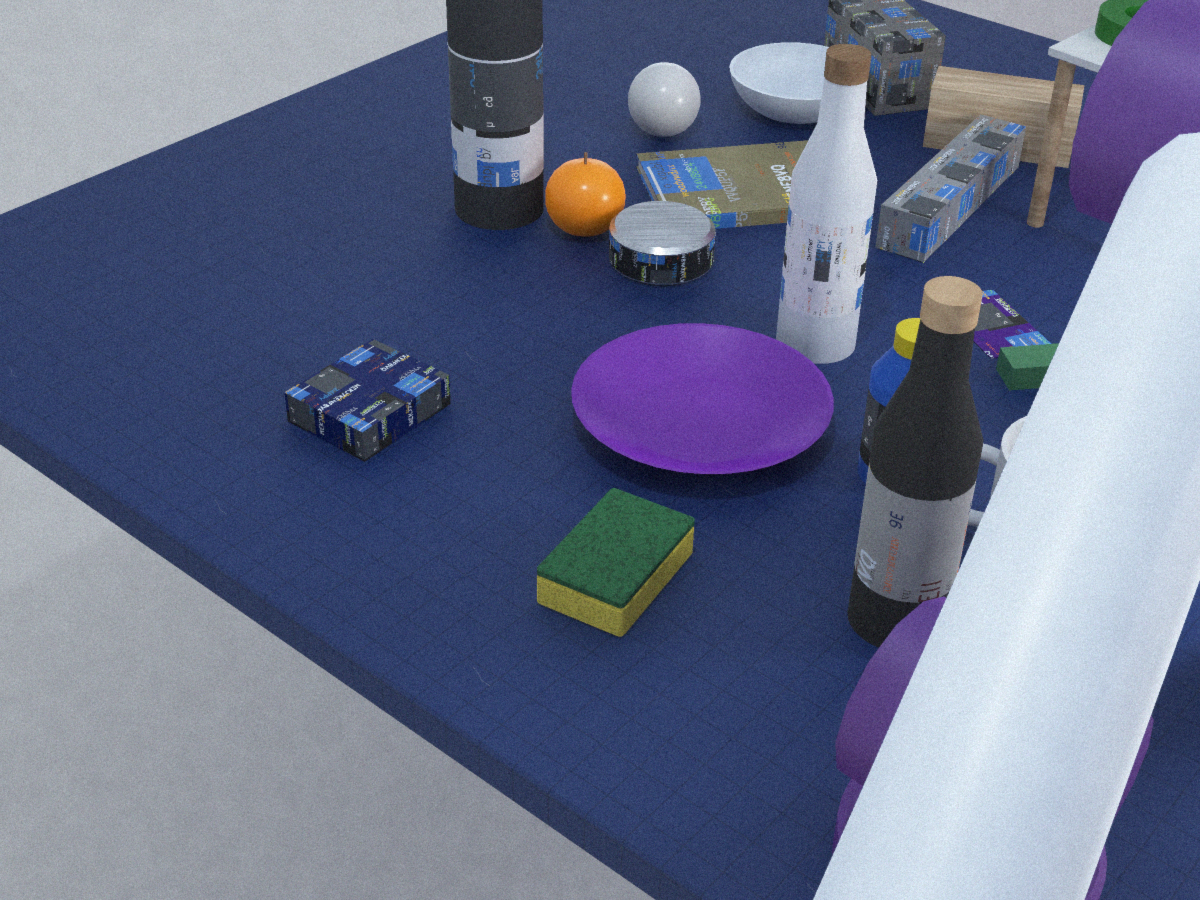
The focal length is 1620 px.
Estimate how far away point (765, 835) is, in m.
0.845
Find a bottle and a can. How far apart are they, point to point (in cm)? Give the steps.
Bottle: pixel (920, 470), depth ≈ 87.6 cm
Can: pixel (661, 243), depth ≈ 126.9 cm
Gap in the image plane ≈ 21.4 cm
Depth gap = 126.9 - 87.6 = 39.3 cm
Total distance = √(gap in the image plane² + depth gap²) = √(21.4² + 39.3²) = 44.7 cm
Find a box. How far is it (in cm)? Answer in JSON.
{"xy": [892, 49], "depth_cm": 150.2}
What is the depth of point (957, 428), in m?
0.869
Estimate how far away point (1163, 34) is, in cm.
65.7
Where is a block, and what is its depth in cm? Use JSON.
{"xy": [998, 102], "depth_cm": 144.4}
